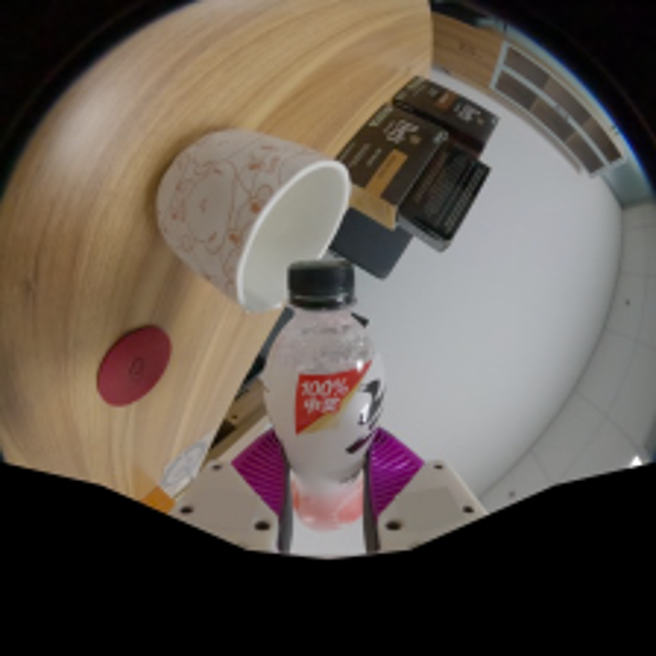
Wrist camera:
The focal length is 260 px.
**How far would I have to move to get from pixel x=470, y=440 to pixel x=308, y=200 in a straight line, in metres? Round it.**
1.91 metres

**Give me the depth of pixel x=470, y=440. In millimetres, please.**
1492 millimetres

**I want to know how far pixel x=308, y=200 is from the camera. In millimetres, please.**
150 millimetres

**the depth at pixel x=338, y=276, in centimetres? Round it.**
9 centimetres

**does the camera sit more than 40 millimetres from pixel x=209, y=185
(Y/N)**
Y

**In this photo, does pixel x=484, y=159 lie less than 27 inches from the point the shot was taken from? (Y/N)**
N

